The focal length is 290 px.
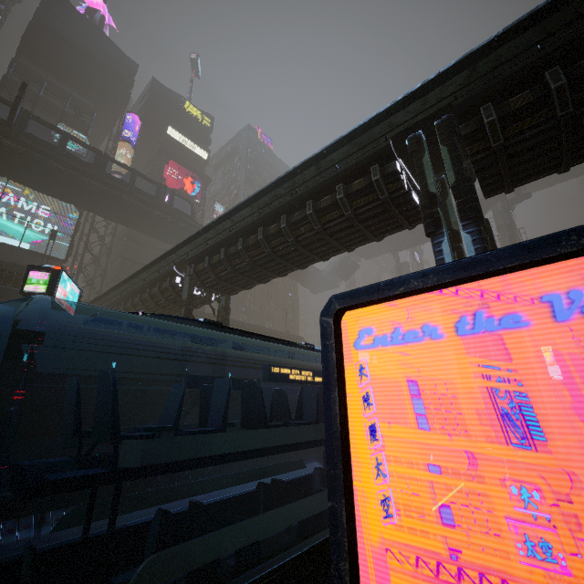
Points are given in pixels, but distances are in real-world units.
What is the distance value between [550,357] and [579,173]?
43.6m

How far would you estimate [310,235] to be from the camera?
38.4 ft

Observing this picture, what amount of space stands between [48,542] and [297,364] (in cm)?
3427

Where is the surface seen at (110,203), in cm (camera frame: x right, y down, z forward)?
(-1829, -898, 2948)

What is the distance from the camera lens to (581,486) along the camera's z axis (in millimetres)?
14602

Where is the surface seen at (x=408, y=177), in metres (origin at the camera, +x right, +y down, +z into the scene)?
(3.96, -3.90, 9.95)

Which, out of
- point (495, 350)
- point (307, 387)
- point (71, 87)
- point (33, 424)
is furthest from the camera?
point (71, 87)

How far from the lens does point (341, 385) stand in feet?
8.28

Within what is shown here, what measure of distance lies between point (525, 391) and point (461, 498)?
5.04 m

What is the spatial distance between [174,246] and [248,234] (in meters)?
4.94

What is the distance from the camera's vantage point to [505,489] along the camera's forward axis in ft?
18.9

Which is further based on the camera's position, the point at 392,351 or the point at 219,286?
the point at 392,351

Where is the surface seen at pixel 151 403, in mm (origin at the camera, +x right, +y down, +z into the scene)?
(-12374, 9875, 25797)

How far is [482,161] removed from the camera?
26.6 feet

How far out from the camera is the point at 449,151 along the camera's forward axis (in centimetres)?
847

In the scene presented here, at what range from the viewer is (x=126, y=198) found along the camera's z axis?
29484mm

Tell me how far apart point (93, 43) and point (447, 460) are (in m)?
63.0

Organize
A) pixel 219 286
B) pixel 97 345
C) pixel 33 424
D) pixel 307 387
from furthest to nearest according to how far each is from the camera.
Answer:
pixel 97 345 > pixel 33 424 > pixel 219 286 > pixel 307 387

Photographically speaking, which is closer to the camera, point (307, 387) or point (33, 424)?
point (307, 387)

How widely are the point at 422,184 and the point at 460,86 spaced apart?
2.67 m

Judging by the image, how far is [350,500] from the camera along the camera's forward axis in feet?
7.32

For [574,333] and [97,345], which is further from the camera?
[574,333]

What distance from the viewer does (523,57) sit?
24.4 feet
